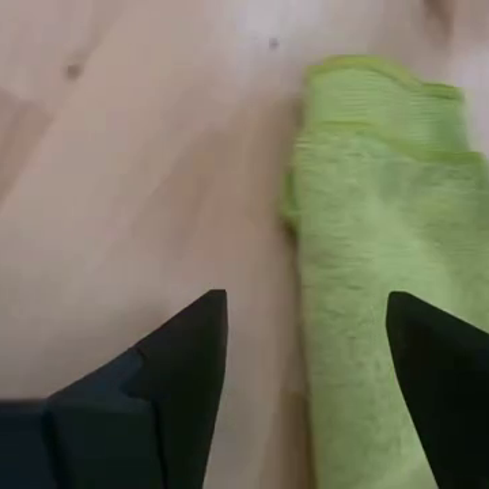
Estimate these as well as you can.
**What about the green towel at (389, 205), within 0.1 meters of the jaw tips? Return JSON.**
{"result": true}

